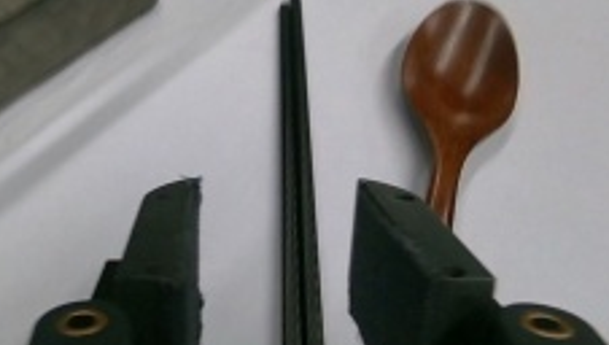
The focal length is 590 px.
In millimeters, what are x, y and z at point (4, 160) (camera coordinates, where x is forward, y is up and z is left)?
(178, 4, 97)

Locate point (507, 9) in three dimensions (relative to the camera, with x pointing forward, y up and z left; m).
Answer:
(0.270, 0.071, -0.087)

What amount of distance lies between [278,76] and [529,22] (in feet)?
0.39

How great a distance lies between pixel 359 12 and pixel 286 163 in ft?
0.30

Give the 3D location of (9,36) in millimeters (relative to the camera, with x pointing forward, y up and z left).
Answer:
(173, 43, 92)

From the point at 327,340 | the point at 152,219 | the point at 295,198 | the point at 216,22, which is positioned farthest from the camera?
the point at 216,22

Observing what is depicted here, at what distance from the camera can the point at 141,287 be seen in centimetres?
7.2

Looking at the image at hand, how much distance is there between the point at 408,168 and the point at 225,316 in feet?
0.27

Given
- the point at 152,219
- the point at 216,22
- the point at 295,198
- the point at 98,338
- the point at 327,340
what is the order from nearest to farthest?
the point at 98,338 < the point at 152,219 < the point at 327,340 < the point at 295,198 < the point at 216,22

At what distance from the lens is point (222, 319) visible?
6.29 inches

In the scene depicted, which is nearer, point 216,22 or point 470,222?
point 470,222

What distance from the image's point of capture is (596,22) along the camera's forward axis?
0.27 m

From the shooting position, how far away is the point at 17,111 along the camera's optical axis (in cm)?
19.0

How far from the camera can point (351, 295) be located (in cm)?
10.5

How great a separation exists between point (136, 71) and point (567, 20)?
0.19 metres

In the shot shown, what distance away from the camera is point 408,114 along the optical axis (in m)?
0.22

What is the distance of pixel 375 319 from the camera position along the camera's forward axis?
93 mm

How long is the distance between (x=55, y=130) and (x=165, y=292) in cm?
13.7

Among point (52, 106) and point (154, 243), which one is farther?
point (52, 106)

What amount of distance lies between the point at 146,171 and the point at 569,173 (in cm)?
14.6

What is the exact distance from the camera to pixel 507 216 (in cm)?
20.0

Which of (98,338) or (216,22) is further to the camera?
(216,22)

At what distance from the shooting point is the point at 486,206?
0.659ft
